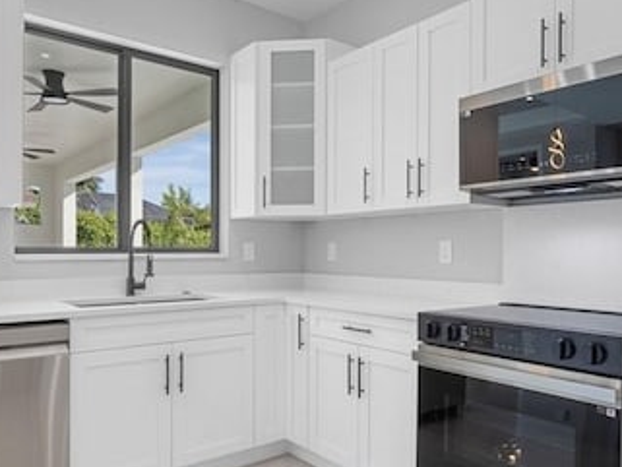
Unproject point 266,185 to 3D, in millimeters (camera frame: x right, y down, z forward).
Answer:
(-288, -309, 3493)

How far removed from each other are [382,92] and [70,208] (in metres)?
1.95

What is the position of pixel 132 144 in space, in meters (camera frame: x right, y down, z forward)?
(-1.14, -0.57, 3.47)

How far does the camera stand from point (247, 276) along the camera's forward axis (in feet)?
12.4

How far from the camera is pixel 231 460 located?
2959mm

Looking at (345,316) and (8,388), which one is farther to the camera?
(345,316)

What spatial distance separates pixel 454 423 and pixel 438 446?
0.14m

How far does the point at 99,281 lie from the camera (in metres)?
3.16

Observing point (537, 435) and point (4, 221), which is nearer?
point (537, 435)

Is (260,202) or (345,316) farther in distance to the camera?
(260,202)

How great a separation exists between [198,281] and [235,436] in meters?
1.05

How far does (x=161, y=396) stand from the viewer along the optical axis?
269 centimetres

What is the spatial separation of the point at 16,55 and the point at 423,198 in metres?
2.10

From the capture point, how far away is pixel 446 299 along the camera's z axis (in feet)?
9.81

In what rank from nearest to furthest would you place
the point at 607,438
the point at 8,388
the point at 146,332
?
1. the point at 607,438
2. the point at 8,388
3. the point at 146,332

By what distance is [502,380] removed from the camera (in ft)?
6.45

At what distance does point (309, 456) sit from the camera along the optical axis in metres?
3.05

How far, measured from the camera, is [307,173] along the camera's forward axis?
3484 mm

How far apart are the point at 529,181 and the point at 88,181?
253 centimetres

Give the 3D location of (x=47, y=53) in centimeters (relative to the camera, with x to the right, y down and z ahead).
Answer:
(-154, -105, 318)

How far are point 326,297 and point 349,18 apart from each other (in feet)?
6.48

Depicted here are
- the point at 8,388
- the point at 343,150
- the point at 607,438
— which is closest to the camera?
the point at 607,438

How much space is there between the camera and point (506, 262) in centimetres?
267
